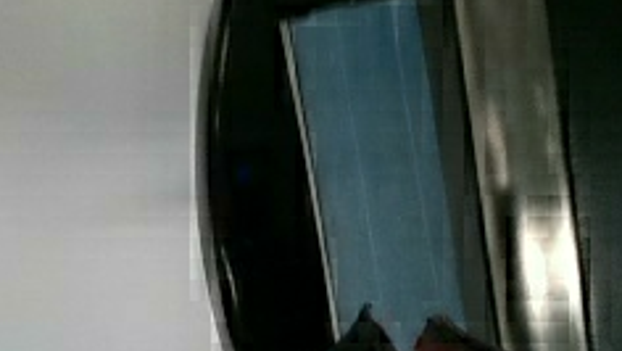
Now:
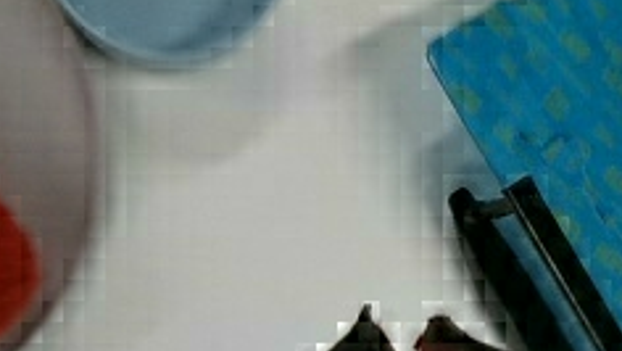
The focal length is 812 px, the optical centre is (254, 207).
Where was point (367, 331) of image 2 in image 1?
on the gripper
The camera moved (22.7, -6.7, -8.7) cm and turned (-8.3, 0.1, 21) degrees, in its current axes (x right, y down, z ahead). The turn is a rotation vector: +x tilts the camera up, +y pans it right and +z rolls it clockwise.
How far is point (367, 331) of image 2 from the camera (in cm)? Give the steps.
Match in image 1: it moves with the camera, so can't triangulate
Depth by eye ≈ 16.0 cm
